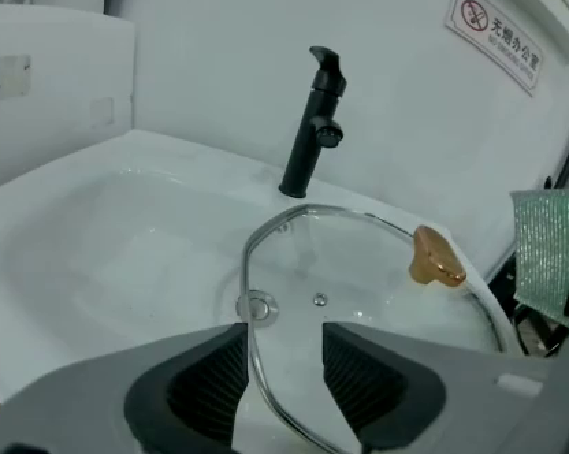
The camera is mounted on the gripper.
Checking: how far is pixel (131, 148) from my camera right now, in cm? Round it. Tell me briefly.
The camera sees pixel (131, 148) at a depth of 31 cm.

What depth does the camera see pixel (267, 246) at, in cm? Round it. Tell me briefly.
Pixel (267, 246) is at a depth of 30 cm.

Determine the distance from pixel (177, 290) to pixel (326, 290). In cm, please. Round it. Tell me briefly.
The estimated distance from pixel (326, 290) to pixel (177, 290) is 23 cm.

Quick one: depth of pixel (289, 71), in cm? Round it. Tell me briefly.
From the lens, pixel (289, 71) is about 31 cm away.

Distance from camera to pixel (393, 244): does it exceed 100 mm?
Yes.

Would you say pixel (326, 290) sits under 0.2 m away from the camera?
No.

